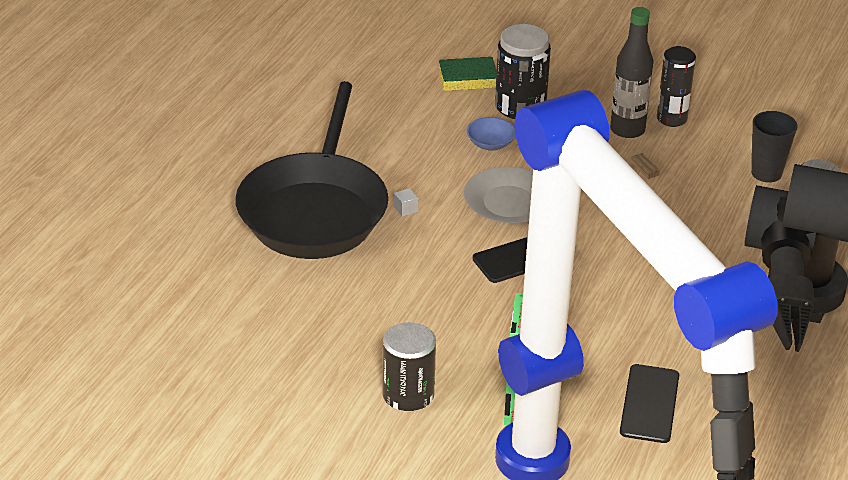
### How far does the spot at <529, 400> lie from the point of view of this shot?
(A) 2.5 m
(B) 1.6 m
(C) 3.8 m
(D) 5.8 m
(A)

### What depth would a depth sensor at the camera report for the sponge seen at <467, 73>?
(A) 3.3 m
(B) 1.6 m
(A)

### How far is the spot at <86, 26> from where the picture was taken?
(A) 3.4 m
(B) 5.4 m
(A)

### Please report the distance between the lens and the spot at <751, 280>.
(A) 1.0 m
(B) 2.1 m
(B)

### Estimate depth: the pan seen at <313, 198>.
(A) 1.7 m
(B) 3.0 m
(B)

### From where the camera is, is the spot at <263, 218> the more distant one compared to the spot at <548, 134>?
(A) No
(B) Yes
(B)

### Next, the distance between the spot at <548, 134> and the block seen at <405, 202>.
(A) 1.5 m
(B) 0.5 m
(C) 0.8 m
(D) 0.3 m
(C)

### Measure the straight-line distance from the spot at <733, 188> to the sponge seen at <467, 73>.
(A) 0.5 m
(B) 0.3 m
(A)

